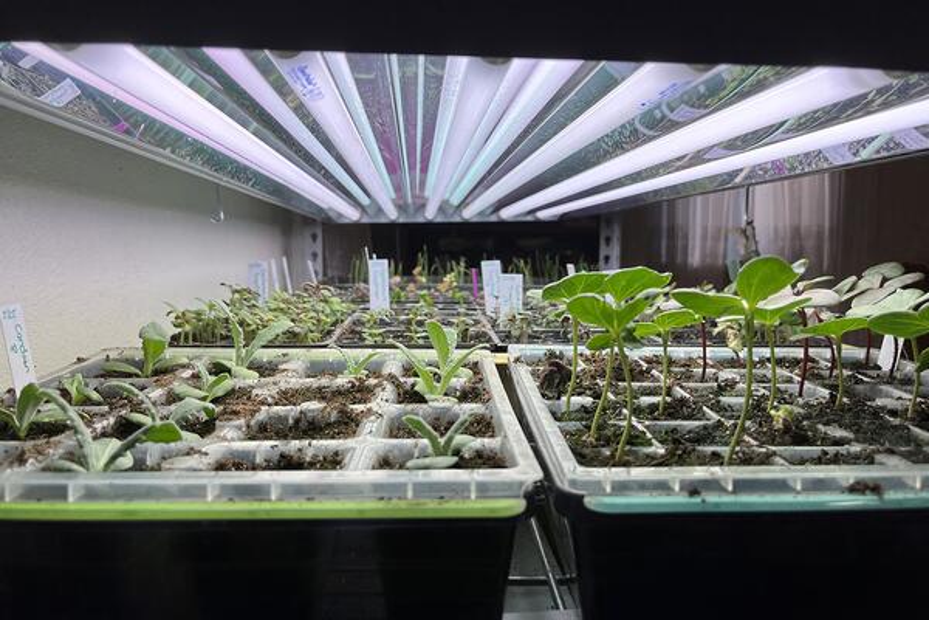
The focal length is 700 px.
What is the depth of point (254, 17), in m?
0.26
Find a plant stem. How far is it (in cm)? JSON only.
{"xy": [747, 388], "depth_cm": 35.5}
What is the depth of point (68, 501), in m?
0.30
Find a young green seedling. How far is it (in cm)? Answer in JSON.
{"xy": [747, 310], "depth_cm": 34.4}
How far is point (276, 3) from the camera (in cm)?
25.6
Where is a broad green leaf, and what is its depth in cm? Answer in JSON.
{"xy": [833, 327], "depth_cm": 39.7}
